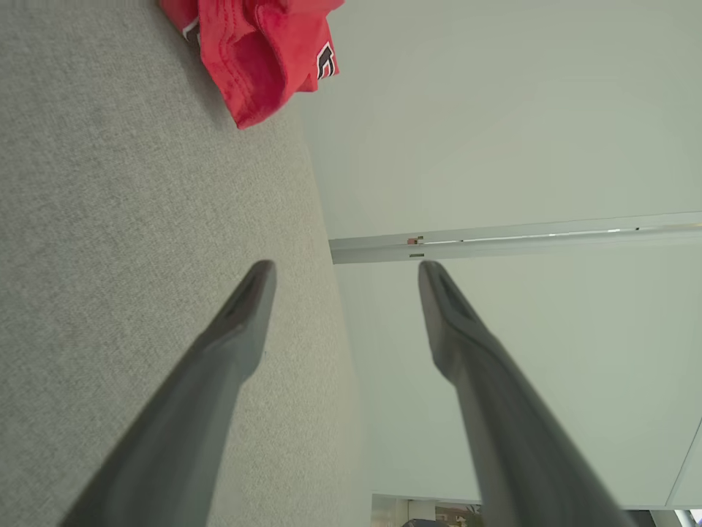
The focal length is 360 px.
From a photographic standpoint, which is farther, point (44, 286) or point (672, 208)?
point (672, 208)

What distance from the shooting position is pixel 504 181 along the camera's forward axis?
2.418 ft

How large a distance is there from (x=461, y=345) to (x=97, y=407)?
15.6 cm

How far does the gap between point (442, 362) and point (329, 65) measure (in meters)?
0.281

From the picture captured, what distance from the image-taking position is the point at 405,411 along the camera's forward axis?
44.43 inches

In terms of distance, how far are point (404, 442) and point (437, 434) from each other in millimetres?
115

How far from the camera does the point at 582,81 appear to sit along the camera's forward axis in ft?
2.039

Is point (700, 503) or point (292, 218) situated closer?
point (292, 218)

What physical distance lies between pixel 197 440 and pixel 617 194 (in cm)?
87.0

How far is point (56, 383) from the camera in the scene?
13.2cm

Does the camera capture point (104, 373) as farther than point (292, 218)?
No

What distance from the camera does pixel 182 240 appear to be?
194 millimetres

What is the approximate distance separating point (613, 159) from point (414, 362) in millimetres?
674

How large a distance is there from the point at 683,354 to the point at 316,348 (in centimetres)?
97.3

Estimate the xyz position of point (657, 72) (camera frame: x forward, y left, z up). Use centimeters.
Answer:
(59.0, -52.0, 32.4)

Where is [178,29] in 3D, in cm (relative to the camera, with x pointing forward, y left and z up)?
(19.0, 9.8, 13.3)

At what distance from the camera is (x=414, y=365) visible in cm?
103.4

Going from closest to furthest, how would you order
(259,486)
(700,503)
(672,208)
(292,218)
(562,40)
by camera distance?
(259,486) < (292,218) < (562,40) < (672,208) < (700,503)

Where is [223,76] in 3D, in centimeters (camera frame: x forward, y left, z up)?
(20.1, 7.5, 11.0)

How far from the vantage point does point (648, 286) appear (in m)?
0.800

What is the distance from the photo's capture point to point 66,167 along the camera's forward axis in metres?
0.133

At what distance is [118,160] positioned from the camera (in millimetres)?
156

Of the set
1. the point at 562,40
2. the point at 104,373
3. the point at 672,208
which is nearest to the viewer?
the point at 104,373
